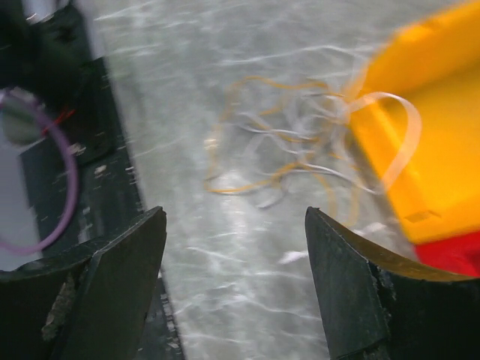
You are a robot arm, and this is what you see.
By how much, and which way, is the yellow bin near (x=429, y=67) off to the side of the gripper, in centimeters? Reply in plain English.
The arm's lateral step to align the jaws with the yellow bin near (x=429, y=67) is 14 cm right.
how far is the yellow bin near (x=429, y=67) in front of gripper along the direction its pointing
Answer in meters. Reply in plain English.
Along where the gripper points, the separation between its tips and the yellow bin near (x=429, y=67) is 0.12 m.
